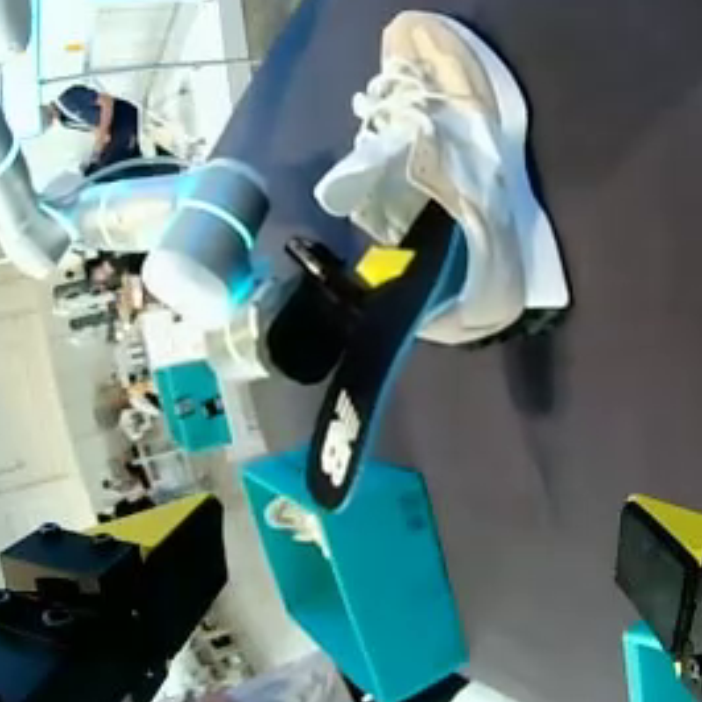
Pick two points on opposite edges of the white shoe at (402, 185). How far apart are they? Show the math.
True size ≈ 15.3 cm
Edge pixels: (322, 204), (523, 157)
Size in the image = √((523 − 322)² + (204 − 157)²) = 206 px
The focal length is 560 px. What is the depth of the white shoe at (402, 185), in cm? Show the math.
Depth = focal length × true size / size in the image = 560 × 15.3 / 206 = 41.6 cm
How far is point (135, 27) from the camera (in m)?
3.431
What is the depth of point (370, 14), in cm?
56.3
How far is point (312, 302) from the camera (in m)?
0.460
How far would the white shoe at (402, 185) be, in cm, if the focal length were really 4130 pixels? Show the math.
Depth = focal length × true size / size in the image = 4130 × 15.3 / 206 = 306.7 cm
